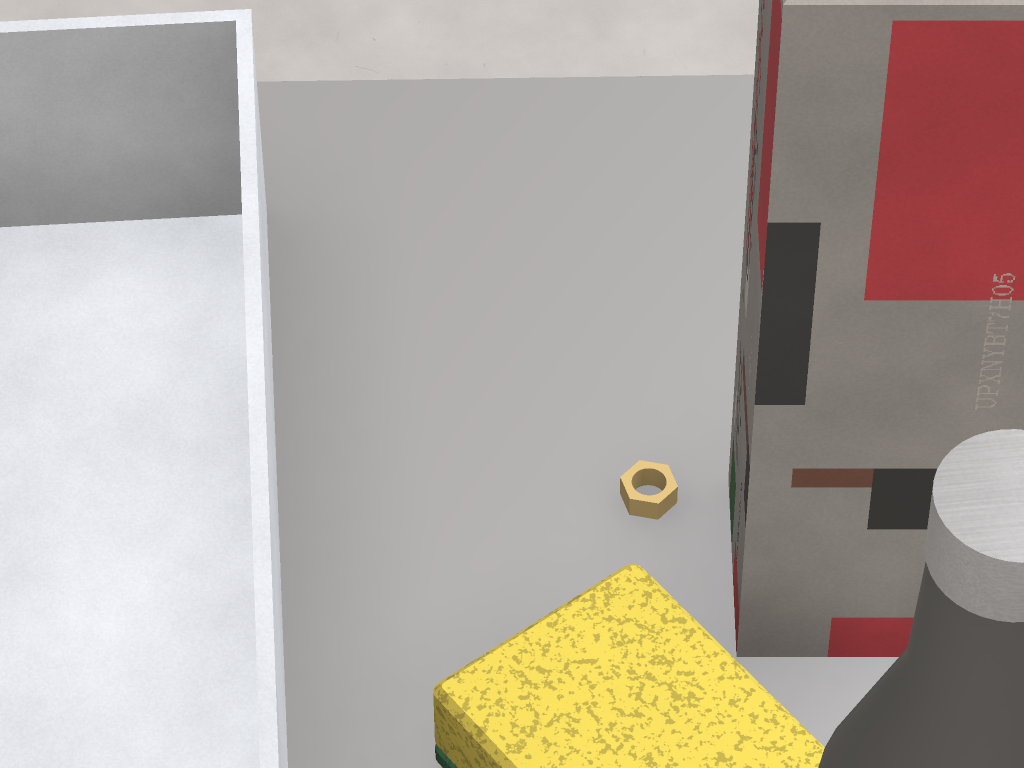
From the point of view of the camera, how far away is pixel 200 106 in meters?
0.979

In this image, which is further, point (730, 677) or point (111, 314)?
point (111, 314)

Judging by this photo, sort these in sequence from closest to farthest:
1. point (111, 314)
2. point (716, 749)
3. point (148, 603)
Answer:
point (716, 749) → point (148, 603) → point (111, 314)

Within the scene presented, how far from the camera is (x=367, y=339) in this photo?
986 mm

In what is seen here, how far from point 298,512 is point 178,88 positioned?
0.383ft

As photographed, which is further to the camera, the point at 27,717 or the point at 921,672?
the point at 27,717

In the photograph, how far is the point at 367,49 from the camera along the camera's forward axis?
2152mm

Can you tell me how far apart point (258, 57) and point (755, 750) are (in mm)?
1328

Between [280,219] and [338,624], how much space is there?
138 millimetres

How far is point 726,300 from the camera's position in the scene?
3.262ft

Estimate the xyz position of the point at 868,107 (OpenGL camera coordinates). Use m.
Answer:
(0.073, 0.057, -0.772)

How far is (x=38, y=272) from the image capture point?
997 mm

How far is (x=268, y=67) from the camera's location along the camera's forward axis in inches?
84.36

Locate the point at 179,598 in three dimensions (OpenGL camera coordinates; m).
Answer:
(-0.082, -0.053, -0.926)

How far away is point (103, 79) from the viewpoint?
96.9 cm

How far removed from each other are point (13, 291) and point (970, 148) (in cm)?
31.2

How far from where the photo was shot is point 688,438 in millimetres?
963
